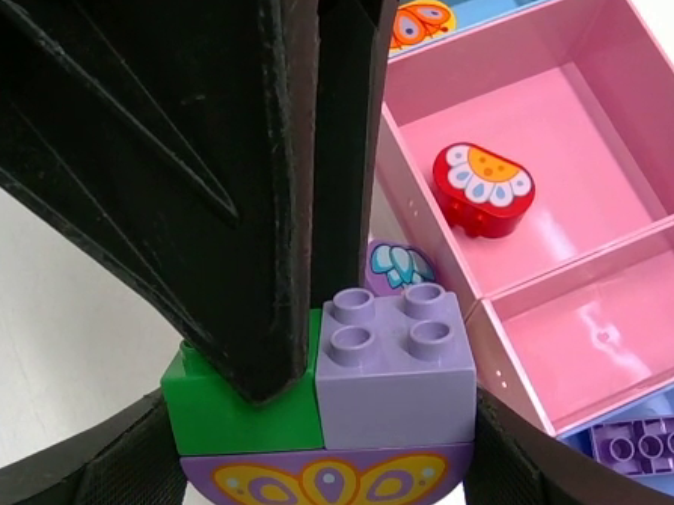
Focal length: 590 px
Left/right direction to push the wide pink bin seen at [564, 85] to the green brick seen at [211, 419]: left.
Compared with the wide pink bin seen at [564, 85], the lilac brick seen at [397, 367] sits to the left in the photo.
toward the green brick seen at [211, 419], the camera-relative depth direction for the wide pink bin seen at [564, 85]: closer
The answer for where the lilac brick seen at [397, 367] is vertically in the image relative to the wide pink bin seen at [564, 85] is down.
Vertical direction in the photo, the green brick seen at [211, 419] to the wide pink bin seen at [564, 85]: up.
